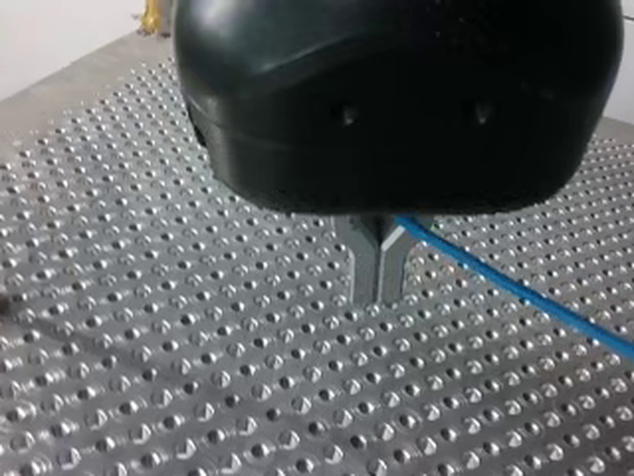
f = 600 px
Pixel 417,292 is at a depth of 36.9 centimetres.
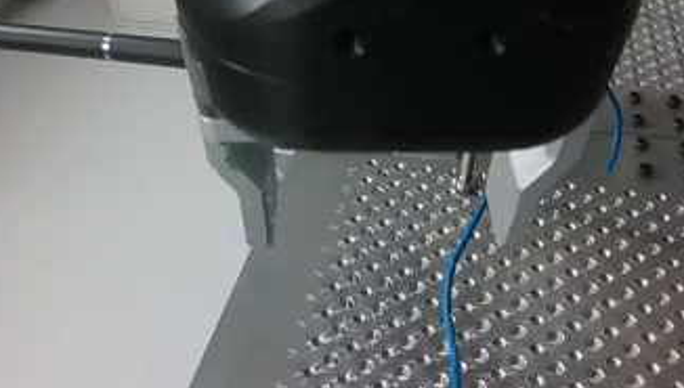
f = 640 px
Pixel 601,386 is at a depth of 34.1 centimetres.
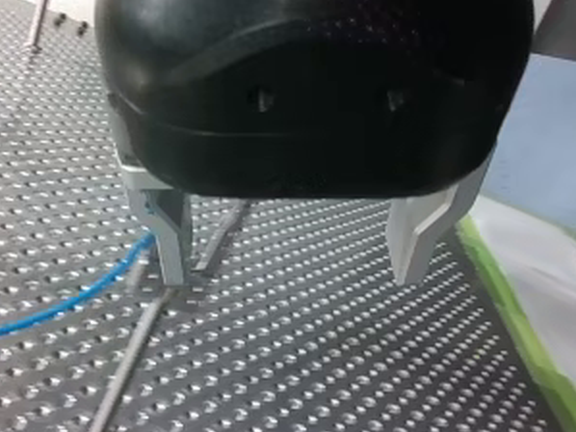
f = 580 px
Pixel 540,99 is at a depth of 126.6 centimetres.
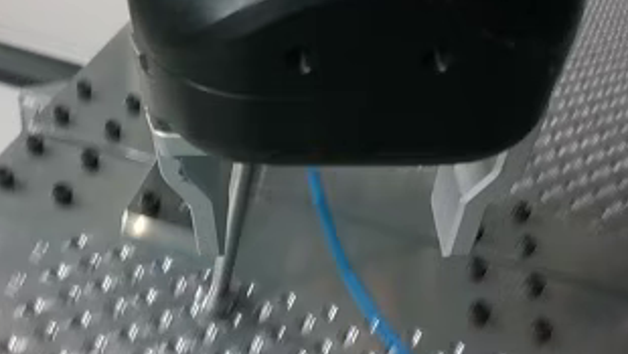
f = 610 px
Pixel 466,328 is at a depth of 29.4 centimetres.
